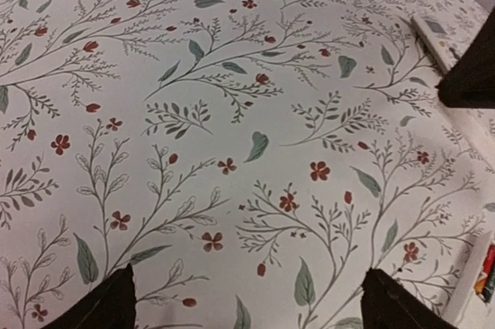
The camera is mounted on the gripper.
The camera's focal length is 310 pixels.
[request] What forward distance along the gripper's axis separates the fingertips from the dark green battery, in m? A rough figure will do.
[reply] 0.04
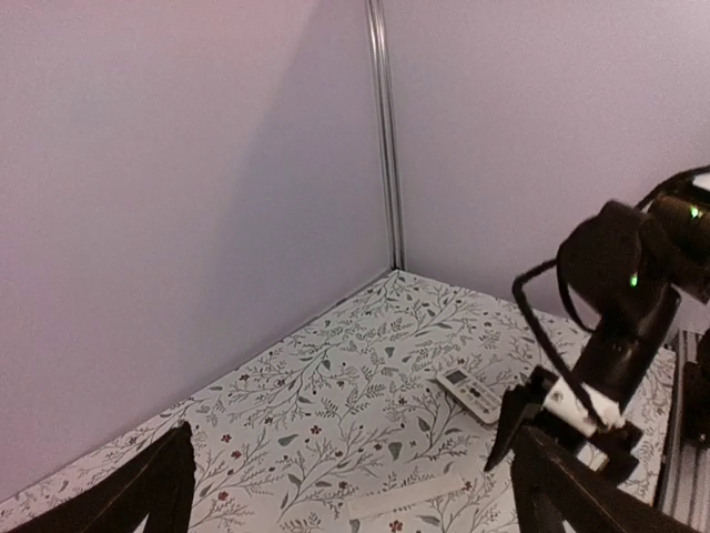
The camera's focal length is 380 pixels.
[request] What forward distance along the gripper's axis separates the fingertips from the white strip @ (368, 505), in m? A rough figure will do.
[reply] 0.17
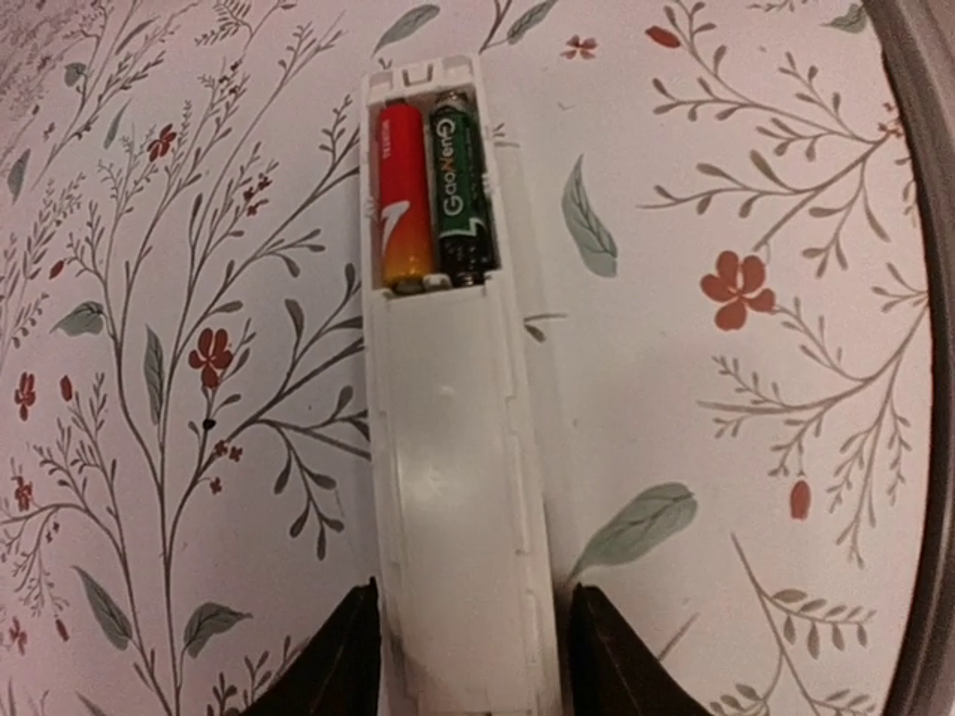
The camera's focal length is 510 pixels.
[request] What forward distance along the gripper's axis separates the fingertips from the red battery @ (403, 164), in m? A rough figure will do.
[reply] 0.05
